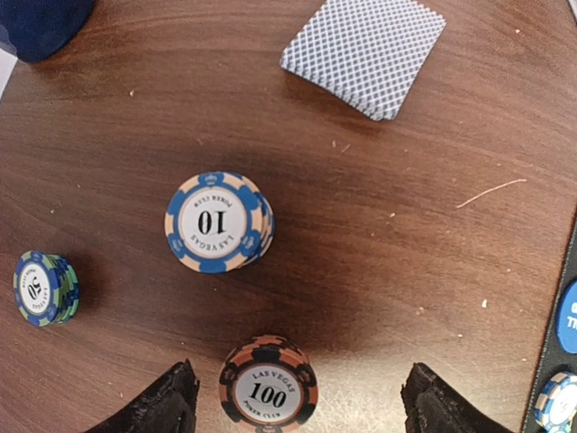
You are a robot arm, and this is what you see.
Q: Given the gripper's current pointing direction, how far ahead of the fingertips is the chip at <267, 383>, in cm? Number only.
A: 0.9
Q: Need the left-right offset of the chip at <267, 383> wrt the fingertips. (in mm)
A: left: 12
